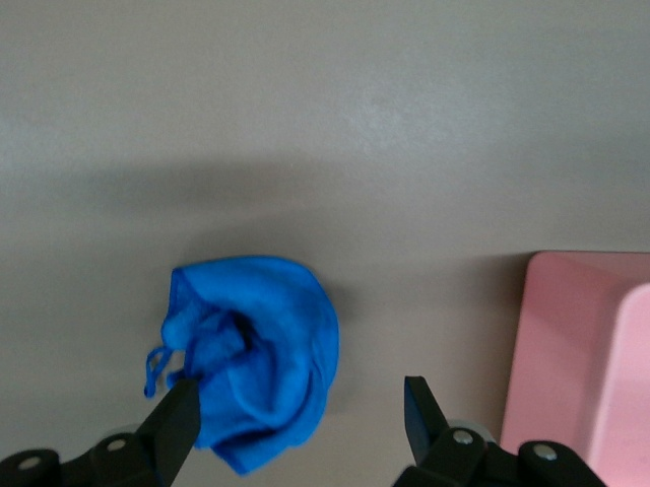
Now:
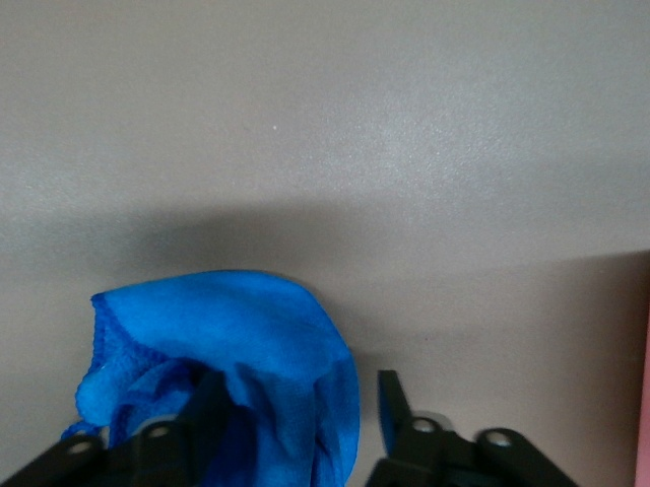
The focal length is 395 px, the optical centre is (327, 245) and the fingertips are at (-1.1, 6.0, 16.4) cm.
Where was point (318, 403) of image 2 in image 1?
[315, 340]
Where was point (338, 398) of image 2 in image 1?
[326, 337]
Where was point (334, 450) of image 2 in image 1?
[322, 367]
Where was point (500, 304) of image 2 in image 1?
[431, 283]
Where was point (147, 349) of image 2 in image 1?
[209, 303]
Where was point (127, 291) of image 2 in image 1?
[196, 267]
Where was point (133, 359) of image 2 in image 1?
[199, 309]
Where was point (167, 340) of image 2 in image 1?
[221, 299]
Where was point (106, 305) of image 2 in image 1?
[183, 276]
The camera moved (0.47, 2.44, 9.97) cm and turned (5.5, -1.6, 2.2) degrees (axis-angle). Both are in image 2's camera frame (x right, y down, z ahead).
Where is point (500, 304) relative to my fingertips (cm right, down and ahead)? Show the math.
Same point in image 1: (431, 283)
Lens distortion: small
Without the rotation = (431, 283) rotated by (-5.5, 1.6, -2.2) degrees = (447, 318)
Parallax in x = 447 − 500 = -53 px
Pixels from centre = 447 − 327 = 120 px
Depth = (focal length × move right − pixels from centre × move ahead) ÷ parallax = (395 × 0.47 − 120 × 9.97) ÷ (-53) = (185.65 − 1196.4) ÷ (-53) = -1010.75 ÷ (-53) = 19.1 cm
Right of the camera = (x − centre x) × depth ÷ focal length = (500 − 327) × 19.1 ÷ 395 = 8.4 cm
Down from the camera = (y − centre y) × depth ÷ focal length = (304 − 245) × 19.1 ÷ 395 = 2.9 cm
Offset = (right, down, depth) − fingertips = (8.4, 2.9, 19.1) − (-1.1, 6.0, 16.4) = (9.5, -3.1, 2.7) cm
Between the fingers? no
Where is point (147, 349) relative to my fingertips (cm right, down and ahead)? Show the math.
Same point in image 1: (209, 303)
Lens distortion: small
Without the rotation = (209, 303) rotated by (-5.5, 1.6, -2.2) degrees = (222, 346)
Parallax in x = 222 − 147 = 75 px
Pixels from centre = 222 − 327 = -105 px
Depth = (focal length × move right − pixels from centre × move ahead) ÷ parallax = (395 × 0.47 − (-105) × 9.97) ÷ 75 = (185.65 − (-1046.85)) ÷ 75 = 1232.5 ÷ 75 = 16.4 cm
Right of the camera = (x − centre x) × depth ÷ focal length = (147 − 327) × 16.4 ÷ 395 = -7.5 cm
Down from the camera = (y − centre y) × depth ÷ focal length = (349 − 245) × 16.4 ÷ 395 = 4.3 cm
Offset = (right, down, depth) − fingertips = (-7.5, 4.3, 16.4) − (-1.1, 6.0, 16.4) = (-6.4, -1.7, 0.0) cm
Between the fingers? no
